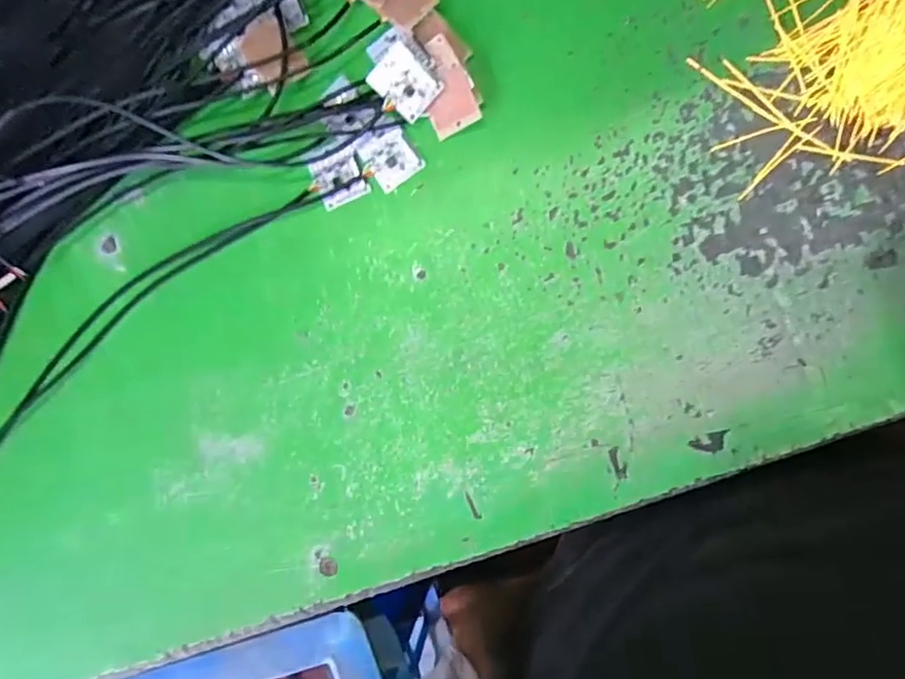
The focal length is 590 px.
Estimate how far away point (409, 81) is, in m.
0.29
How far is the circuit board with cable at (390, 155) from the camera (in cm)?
30.2
